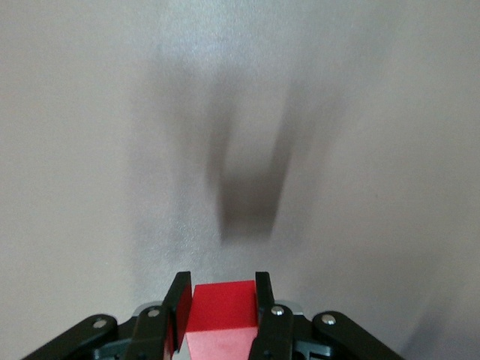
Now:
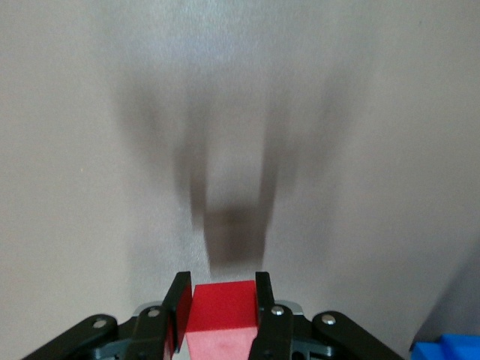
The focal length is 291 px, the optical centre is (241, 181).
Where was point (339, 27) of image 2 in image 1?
[316, 193]
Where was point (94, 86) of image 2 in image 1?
[126, 210]
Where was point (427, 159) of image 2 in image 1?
[373, 285]
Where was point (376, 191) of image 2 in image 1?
[331, 302]
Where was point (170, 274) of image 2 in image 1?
hidden
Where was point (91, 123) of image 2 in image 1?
[120, 234]
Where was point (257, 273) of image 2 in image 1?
on the gripper
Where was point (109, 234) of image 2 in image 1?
[119, 310]
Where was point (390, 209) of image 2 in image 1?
hidden
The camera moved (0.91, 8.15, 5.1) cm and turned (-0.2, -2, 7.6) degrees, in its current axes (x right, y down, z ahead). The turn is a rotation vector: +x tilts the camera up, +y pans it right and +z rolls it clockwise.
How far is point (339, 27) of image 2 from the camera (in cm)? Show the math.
In image 1: (316, 193)
Lens distortion: small
Without the rotation = (316, 193) rotated by (0.2, 2, -7.6) degrees = (328, 181)
Disparity in y = 181 - 27 = 154 px
Pixels from centre = 181 - 181 = 0 px
Depth = (focal length * move down - pixels from centre * move ahead) / disparity = (291 * 8.15 - 0 * 5.1) / 154 = (2371.65 - 0) / 154 = 2371.65 / 154 = 15.4 cm
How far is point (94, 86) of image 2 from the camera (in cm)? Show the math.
In image 1: (126, 210)
Lens distortion: small
Without the rotation = (126, 210) rotated by (0.2, 2, -7.6) degrees = (142, 223)
Disparity in y = 223 - 86 = 137 px
Pixels from centre = 223 - 181 = 42 px
Depth = (focal length * move down - pixels from centre * move ahead) / disparity = (291 * 8.15 - 42 * 5.1) / 137 = (2371.65 - 214.2) / 137 = 2157.45 / 137 = 15.7 cm
